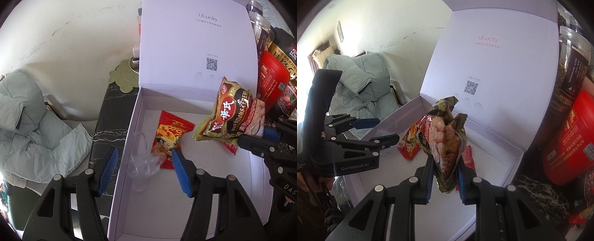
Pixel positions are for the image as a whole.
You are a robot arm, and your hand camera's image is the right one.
Input: depth of the spot at (492,114)
Output: approx. 14.6cm
Input: What's the distance from my viewpoint to the small red sachet at (468,154)?
Output: approx. 18.8cm
Input: I'd like the distance from the camera to the spot at (504,105).
Output: approx. 13.4cm
Input: Tell me the distance from the viewpoint to the spot at (415,213).
Output: approx. 13.7cm
Input: distance from the spot at (403,169) to the small red sachet at (468,154)?
Output: approx. 12.0cm
Input: is the spot at (458,94) closer than 40cm to the camera
Output: yes
Input: i need the depth for the spot at (374,68)
Output: approx. 54.2cm
